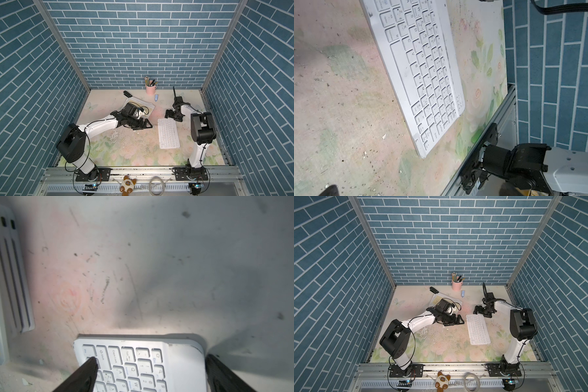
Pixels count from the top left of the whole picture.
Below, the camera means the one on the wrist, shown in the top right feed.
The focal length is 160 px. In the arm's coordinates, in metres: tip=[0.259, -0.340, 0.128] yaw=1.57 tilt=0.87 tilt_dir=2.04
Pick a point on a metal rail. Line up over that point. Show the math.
Metal rail: pixel (454, 189)
Where the gripper would land: (342, 135)
Offset right in the picture ≈ 0.224 m
Offset up in the picture ≈ -0.174 m
Picture right, in the arm's axes = (cos(yaw), sin(yaw)) = (cos(1.57), sin(1.57)) = (0.001, 1.000)
Picture up, in the arm's axes = (-sin(yaw), cos(yaw)) = (-1.000, 0.001)
Move = offset right * picture right + offset up * picture up = 0.224 * (0.001, 1.000) + (-0.174) * (-1.000, 0.001) = (0.174, 0.224) m
Target = tip + move = (0.259, -0.340) + (0.174, 0.224) = (0.433, -0.116) m
Length of the move = sqrt(0.174^2 + 0.224^2) = 0.284 m
Lined up to begin with (within 0.02 m)? 0.284 >= 0.02, so no
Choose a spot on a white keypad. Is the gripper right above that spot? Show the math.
White keypad: pixel (418, 58)
Where the gripper would land: (342, 135)
Offset right in the picture ≈ 0.109 m
Offset up in the picture ≈ 0.079 m
Picture right, in the arm's axes = (cos(yaw), sin(yaw)) = (cos(1.57), sin(1.57)) = (0.001, 1.000)
Picture up, in the arm's axes = (-sin(yaw), cos(yaw)) = (-1.000, 0.001)
Move = offset right * picture right + offset up * picture up = 0.109 * (0.001, 1.000) + 0.079 * (-1.000, 0.001) = (-0.079, 0.109) m
Target = tip + move = (0.259, -0.340) + (-0.079, 0.109) = (0.180, -0.231) m
Length of the move = sqrt((-0.079)^2 + 0.109^2) = 0.135 m
Lined up (within 0.02 m)? 0.135 >= 0.02, so no
